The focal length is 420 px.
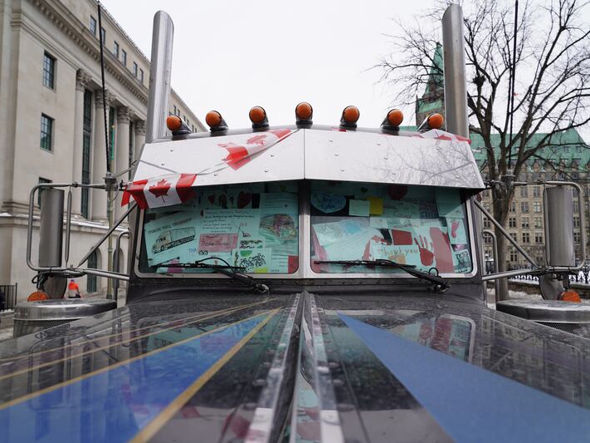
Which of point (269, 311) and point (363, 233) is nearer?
point (269, 311)

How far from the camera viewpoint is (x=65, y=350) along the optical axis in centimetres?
160

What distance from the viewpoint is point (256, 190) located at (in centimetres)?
331

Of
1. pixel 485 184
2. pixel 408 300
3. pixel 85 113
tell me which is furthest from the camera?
pixel 85 113

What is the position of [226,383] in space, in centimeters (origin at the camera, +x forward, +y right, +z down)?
(110, -18, 42)

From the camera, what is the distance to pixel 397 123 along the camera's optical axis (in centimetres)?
351

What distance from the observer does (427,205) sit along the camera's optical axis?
3.37m

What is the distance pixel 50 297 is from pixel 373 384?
3.23m

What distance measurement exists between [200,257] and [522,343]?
2264 millimetres

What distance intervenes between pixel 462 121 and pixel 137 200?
2.90 m

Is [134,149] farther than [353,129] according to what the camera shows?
Yes

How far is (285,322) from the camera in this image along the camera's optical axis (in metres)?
1.83

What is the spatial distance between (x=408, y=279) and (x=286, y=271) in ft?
2.99

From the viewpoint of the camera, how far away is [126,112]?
31827 mm

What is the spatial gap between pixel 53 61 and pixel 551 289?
27848mm

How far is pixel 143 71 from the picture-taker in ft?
121

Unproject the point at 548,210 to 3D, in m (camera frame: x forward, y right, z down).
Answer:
(3.19, 1.92, -0.08)

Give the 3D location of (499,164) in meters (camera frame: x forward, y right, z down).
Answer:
(15.00, 7.28, -2.03)

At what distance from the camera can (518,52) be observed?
1434cm

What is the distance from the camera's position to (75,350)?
5.22 feet

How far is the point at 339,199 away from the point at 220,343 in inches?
75.7

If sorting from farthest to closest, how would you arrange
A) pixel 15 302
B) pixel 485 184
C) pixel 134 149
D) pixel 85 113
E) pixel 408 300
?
pixel 134 149 > pixel 85 113 > pixel 15 302 > pixel 485 184 > pixel 408 300

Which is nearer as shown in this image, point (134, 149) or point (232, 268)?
point (232, 268)
